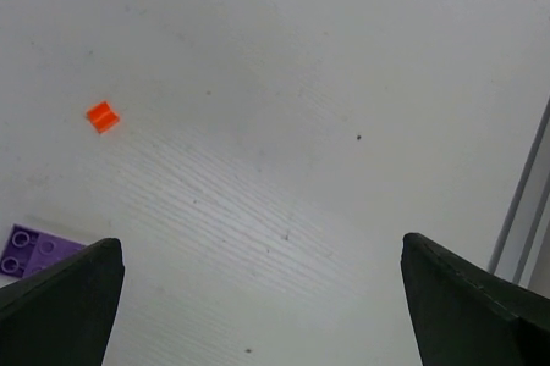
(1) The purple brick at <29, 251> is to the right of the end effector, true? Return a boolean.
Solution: False
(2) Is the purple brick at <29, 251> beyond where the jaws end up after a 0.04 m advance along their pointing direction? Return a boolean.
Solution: True
